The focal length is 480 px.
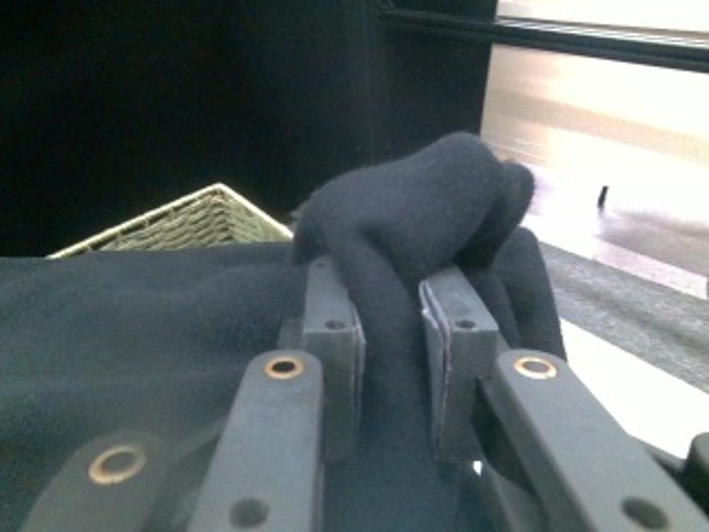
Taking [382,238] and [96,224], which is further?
[96,224]

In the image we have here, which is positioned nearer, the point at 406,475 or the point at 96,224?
the point at 406,475

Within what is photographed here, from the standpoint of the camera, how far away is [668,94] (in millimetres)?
1157

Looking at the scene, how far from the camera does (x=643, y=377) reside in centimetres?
42.0

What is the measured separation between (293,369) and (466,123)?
4.070 feet

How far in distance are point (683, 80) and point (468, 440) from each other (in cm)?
134.6

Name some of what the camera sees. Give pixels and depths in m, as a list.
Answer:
- basket [189,222]: 0.477 m
- black cloth [410,222]: 0.095 m

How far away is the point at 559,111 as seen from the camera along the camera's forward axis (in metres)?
1.380

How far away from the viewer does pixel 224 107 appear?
46.91 inches

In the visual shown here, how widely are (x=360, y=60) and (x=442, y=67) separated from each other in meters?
0.256

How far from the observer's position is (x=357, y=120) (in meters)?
1.443

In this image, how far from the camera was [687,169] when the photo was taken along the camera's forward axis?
47.84 inches

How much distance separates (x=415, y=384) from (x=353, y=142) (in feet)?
4.889

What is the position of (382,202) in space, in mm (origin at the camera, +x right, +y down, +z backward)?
(6, -13, -100)

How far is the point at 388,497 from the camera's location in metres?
0.082

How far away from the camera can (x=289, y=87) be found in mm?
1298

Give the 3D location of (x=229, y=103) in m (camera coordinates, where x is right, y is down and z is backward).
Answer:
(-0.314, -0.409, -1.193)

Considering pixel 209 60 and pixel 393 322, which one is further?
pixel 209 60
